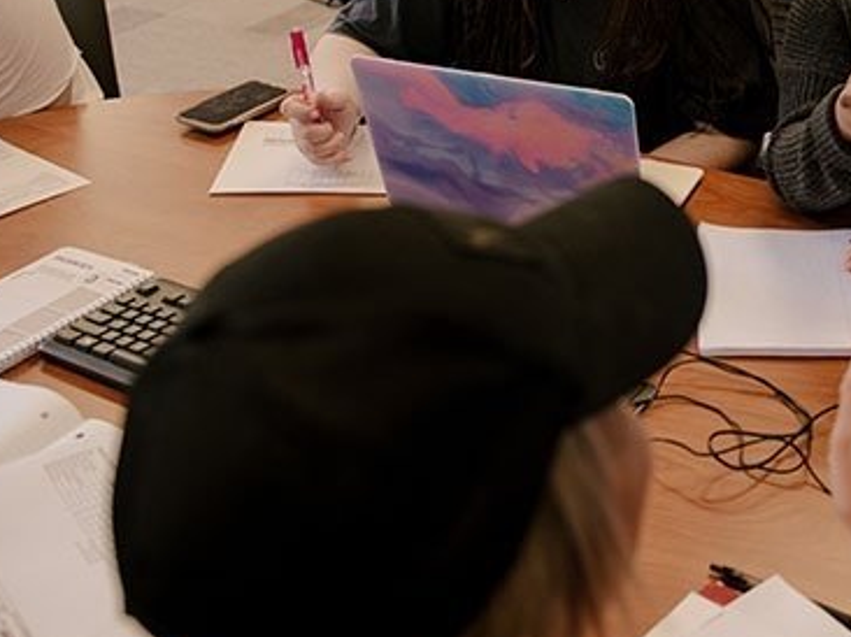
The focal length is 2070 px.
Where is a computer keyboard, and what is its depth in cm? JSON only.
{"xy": [122, 333], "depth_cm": 199.4}
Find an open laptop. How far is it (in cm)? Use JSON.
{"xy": [491, 138], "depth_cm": 194.7}
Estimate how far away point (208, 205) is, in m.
2.281
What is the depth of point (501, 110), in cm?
192.2
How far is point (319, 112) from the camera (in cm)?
231.2
